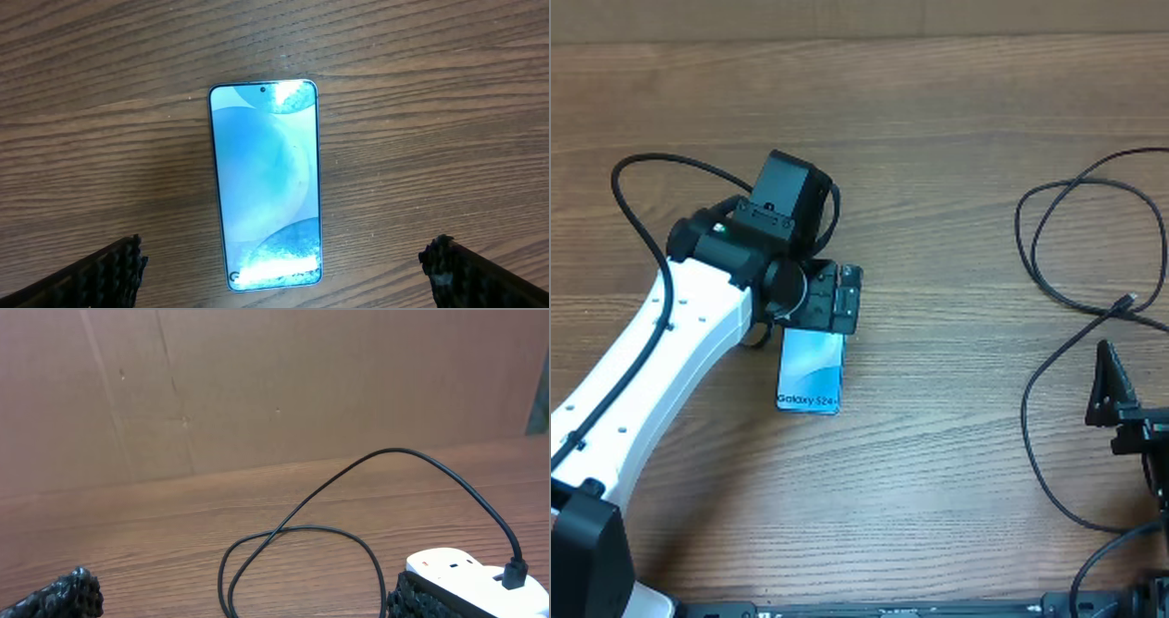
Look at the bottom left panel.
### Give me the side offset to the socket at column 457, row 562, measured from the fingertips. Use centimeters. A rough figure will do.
That's 20 cm to the right.

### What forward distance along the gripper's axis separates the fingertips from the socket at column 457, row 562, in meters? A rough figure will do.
Roughly 0.16 m ahead of the tips.

